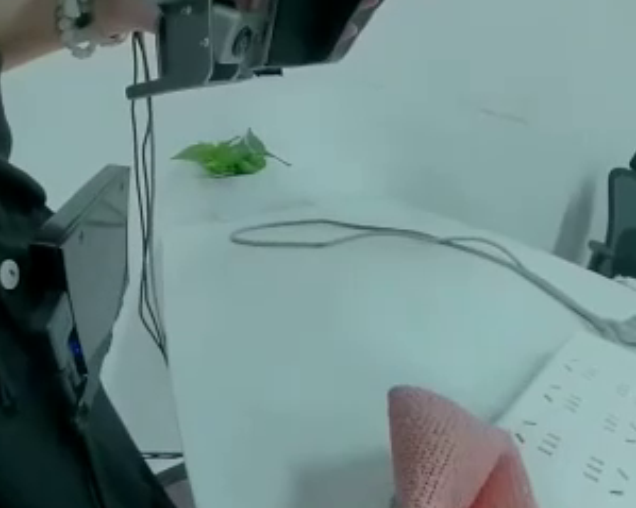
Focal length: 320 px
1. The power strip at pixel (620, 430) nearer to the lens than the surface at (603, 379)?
Yes
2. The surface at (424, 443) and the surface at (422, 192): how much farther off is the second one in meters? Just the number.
0.933
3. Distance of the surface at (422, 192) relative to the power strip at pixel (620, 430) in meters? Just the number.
0.980
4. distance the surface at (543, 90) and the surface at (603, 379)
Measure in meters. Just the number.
1.379
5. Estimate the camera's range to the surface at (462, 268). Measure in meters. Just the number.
0.417
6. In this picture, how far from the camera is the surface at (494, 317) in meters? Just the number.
0.288
